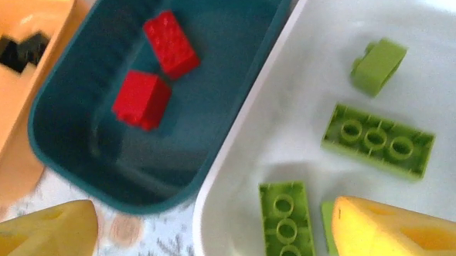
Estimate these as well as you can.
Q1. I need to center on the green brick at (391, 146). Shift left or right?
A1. Right

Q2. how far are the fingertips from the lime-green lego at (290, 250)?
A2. 12.7 cm

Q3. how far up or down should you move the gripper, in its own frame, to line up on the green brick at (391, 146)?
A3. 4.1 cm down

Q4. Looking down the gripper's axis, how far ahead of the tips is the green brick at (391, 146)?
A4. 9.7 cm

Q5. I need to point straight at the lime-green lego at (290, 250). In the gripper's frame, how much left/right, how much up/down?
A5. 5.0 cm right; 9.8 cm down

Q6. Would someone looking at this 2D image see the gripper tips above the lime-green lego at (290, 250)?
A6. Yes

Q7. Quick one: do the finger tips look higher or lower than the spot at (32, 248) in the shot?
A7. Higher

